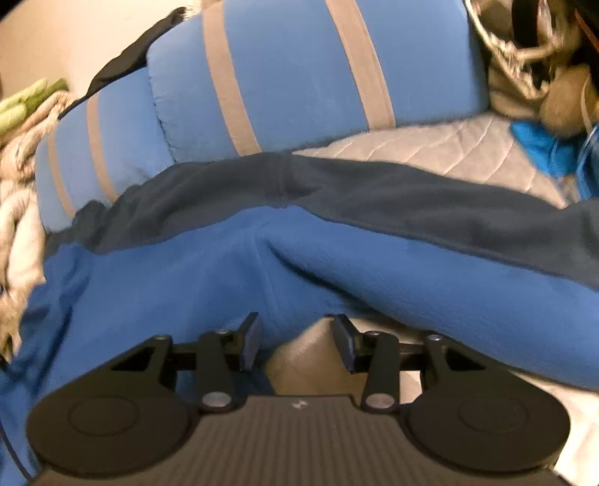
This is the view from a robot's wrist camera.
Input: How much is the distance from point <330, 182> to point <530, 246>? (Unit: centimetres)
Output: Somewhere around 19 centimetres.
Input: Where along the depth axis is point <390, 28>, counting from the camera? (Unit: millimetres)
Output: It's about 270 millimetres away.
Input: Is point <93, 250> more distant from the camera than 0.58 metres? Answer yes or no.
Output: no
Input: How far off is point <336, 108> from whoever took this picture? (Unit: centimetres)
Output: Point <336, 108> sits about 36 centimetres away.
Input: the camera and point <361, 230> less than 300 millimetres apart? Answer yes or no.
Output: yes
